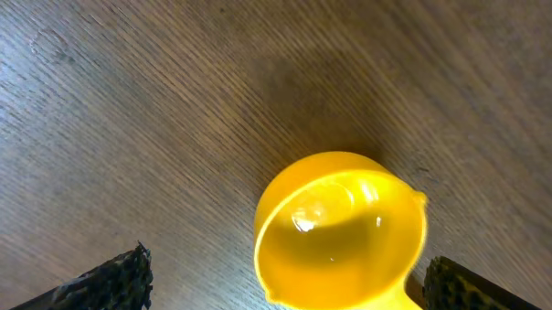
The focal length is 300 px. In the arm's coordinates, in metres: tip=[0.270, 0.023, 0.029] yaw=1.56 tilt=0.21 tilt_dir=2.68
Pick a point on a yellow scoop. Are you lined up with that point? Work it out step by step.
Yellow scoop: at (340, 220)
Where the gripper would land: (283, 217)
Error right in the image ≈ 0.026 m
Error up in the image ≈ -0.003 m
Image right, in the arm's axes = (cos(yaw), sin(yaw)) = (cos(1.56), sin(1.56)) = (0.011, 1.000)
Image up, in the arm's axes = (-sin(yaw), cos(yaw)) = (-1.000, 0.011)
Move = error right * image right + error up * image up = 0.026 * (0.011, 1.000) + (-0.003) * (-1.000, 0.011) = (0.003, 0.026) m
New position = tip + move = (0.270, 0.023) + (0.003, 0.026) = (0.273, 0.049) m
Distance to move = sqrt(0.003^2 + 0.026^2) = 0.026 m
Lined up (within 0.02 m)? 0.026 >= 0.02, so no
